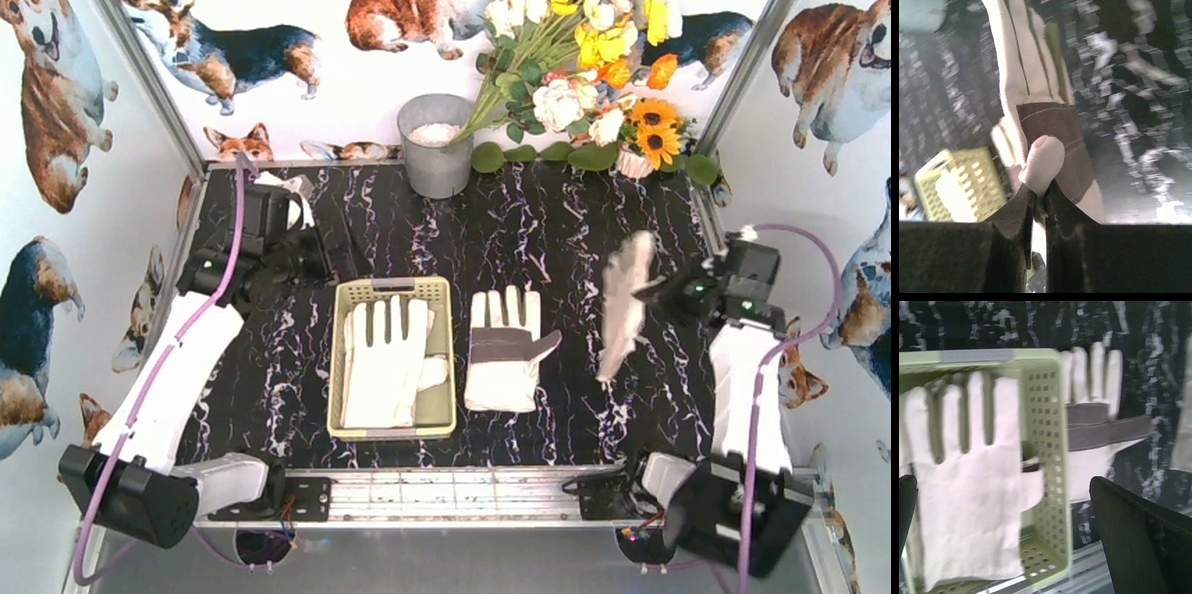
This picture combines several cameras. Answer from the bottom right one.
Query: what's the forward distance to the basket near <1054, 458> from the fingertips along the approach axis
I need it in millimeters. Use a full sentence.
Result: The forward distance from the fingertips along the tool axis to the basket near <1054, 458> is 145 mm.
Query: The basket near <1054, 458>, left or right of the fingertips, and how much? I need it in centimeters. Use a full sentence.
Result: Measured left/right from the fingertips, the basket near <1054, 458> sits 6.5 cm right.
